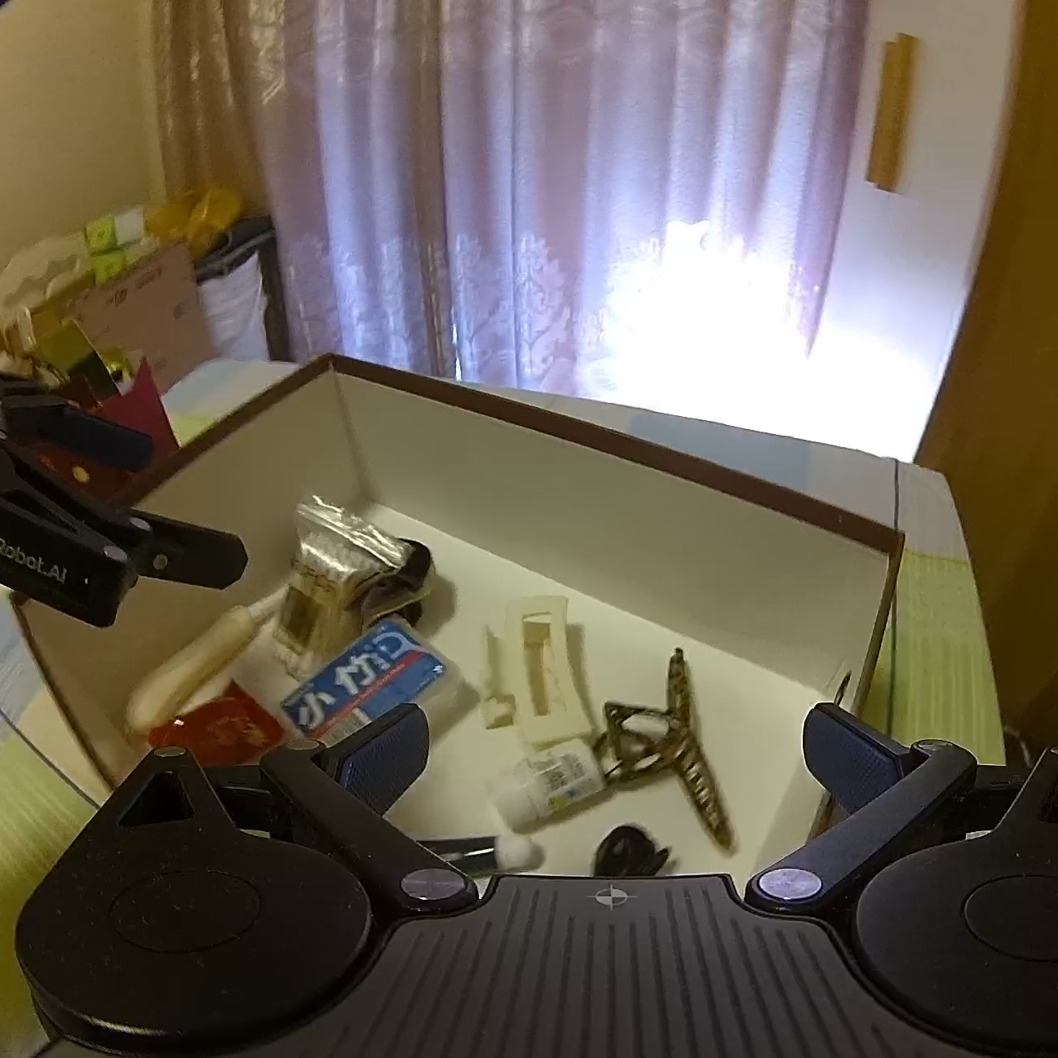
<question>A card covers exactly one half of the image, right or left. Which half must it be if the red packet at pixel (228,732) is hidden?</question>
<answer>left</answer>
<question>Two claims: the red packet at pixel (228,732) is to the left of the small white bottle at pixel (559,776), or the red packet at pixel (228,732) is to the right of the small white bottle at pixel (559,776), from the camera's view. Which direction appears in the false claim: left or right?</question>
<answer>right</answer>
